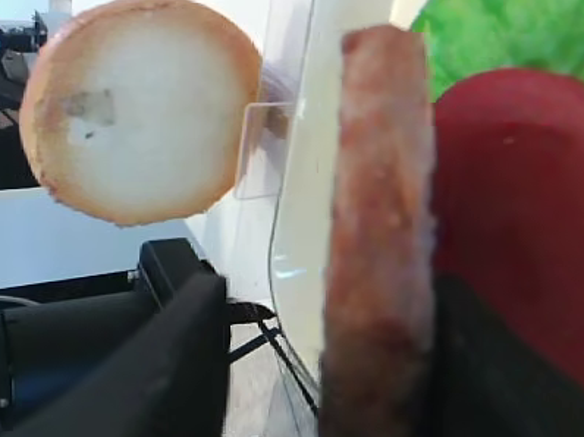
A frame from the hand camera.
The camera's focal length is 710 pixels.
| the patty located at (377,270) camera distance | 10.5 cm |
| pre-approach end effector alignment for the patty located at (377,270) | right 0.8 cm and up 1.7 cm |
